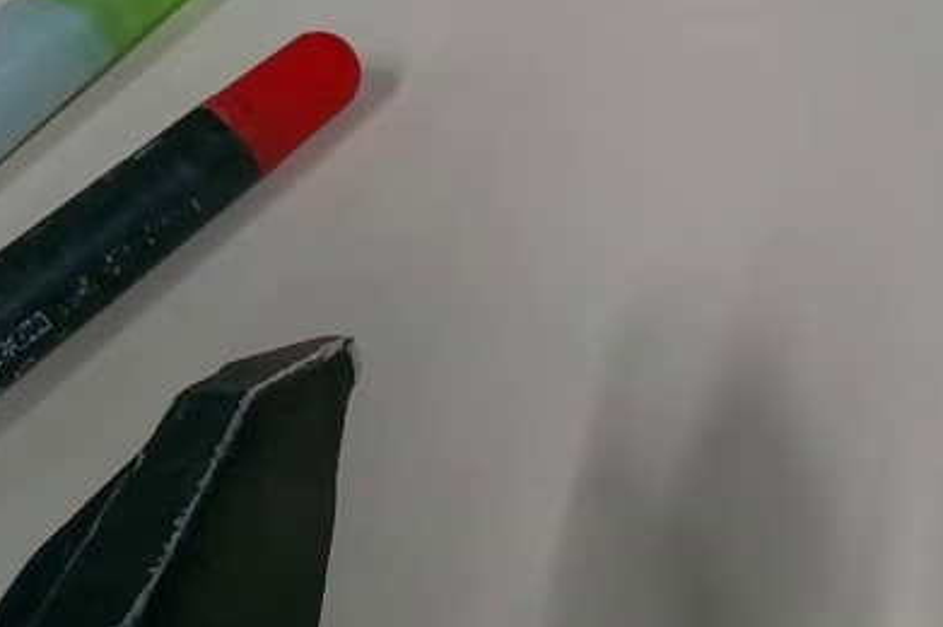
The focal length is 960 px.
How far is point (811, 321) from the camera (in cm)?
15.9
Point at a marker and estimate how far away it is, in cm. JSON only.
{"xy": [78, 278], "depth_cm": 17.1}
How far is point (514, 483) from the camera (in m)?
0.145
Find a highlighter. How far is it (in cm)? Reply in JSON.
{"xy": [3, 97], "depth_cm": 20.4}
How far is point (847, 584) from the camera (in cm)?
13.2
